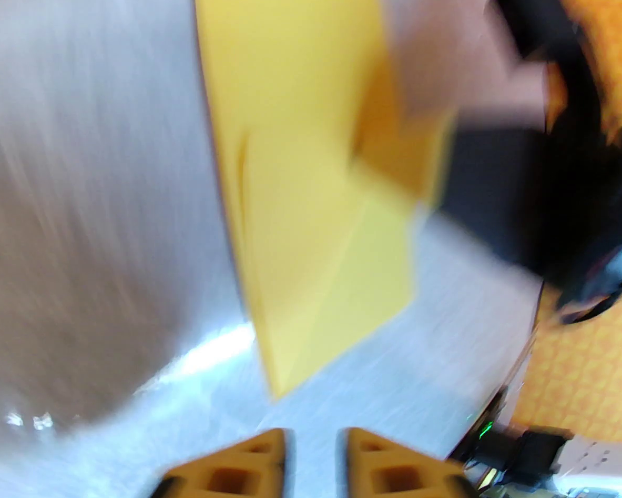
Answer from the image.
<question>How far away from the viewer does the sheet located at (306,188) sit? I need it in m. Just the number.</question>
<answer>0.123</answer>
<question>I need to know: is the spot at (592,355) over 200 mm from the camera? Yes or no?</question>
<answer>Yes</answer>
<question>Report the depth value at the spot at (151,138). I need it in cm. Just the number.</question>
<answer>8.4</answer>
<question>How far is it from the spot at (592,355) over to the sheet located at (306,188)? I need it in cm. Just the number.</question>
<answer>70.8</answer>
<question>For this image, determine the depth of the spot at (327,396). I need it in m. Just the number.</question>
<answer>0.153</answer>
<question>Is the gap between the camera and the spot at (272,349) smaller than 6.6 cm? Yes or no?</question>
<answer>No</answer>
